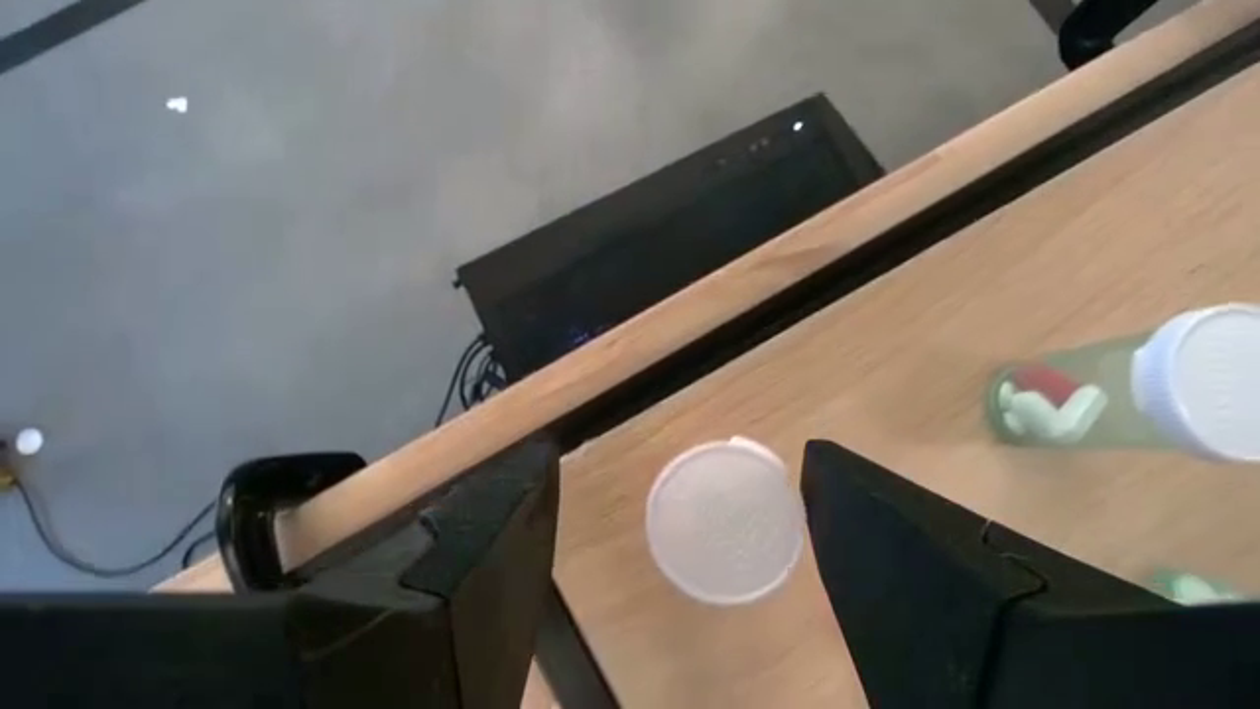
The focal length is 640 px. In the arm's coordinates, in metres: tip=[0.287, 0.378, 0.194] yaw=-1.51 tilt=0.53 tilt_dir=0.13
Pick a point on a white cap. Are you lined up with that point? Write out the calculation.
White cap: at (727, 516)
Where the gripper would land: (684, 472)
Offset right in the picture: about 0.011 m
Offset up in the picture: about -0.012 m
Picture right, in the arm's axes = (cos(yaw), sin(yaw)) = (cos(-1.51), sin(-1.51)) = (0.061, -0.998)
Picture up, in the arm's axes = (-sin(yaw), cos(yaw)) = (0.998, 0.061)
Move = offset right * picture right + offset up * picture up = 0.011 * (0.061, -0.998) + (-0.012) * (0.998, 0.061) = (-0.011, -0.012) m
Goal = tip + move = (0.287, 0.378) + (-0.011, -0.012) = (0.276, 0.366) m
Length of the move = sqrt((-0.011)^2 + (-0.012)^2) = 0.016 m
Lined up (within 0.02 m)? 0.016 < 0.02, so yes
